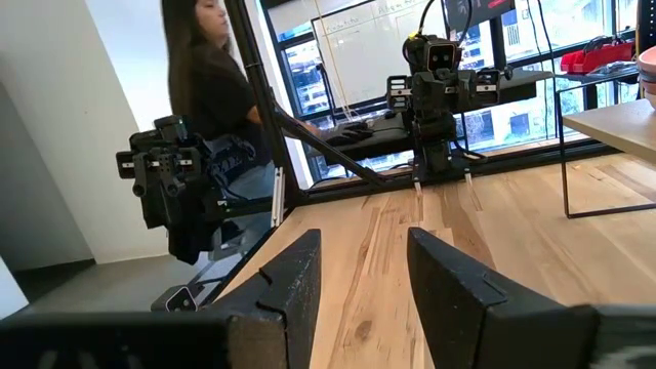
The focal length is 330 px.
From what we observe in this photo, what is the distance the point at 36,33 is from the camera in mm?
1874

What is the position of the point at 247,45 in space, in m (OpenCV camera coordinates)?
(-0.187, -0.304, 0.717)

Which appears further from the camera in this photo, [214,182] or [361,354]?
[214,182]

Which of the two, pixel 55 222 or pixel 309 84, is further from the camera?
pixel 309 84

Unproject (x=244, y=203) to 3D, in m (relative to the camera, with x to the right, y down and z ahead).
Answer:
(-0.249, 0.048, 0.928)

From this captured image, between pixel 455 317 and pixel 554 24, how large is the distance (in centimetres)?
355.7

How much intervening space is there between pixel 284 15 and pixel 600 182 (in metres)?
3.37

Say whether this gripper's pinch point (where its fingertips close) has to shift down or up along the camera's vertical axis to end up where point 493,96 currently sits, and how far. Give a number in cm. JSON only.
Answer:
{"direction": "up", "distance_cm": 16.7}

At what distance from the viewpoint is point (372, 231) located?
60.4 centimetres

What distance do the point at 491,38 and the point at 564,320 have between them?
1611mm

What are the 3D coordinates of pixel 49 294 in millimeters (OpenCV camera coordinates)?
(-1714, 654, 1981)

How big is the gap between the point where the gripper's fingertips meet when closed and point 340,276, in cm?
39.3

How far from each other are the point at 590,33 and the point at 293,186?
3177 mm

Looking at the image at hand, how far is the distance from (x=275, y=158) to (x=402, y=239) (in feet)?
1.30

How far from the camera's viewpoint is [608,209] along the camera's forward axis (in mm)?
464

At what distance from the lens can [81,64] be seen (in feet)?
6.20

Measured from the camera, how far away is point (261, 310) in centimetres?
5.8

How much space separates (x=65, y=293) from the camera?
1933mm

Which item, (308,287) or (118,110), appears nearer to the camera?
(308,287)

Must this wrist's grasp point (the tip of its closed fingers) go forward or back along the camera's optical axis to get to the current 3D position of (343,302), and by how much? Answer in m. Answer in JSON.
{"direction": "forward", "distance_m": 0.316}

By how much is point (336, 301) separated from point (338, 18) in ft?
10.50

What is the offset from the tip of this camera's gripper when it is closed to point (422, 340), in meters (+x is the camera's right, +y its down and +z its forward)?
(0.078, 0.137, 0.223)

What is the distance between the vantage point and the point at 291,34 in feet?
10.98

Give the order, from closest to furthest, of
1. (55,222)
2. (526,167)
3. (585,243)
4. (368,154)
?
1. (585,243)
2. (526,167)
3. (368,154)
4. (55,222)

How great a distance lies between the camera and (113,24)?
1.87 meters

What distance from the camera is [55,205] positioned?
7.564 ft

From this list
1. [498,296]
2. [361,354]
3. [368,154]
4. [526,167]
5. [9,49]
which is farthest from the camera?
[9,49]
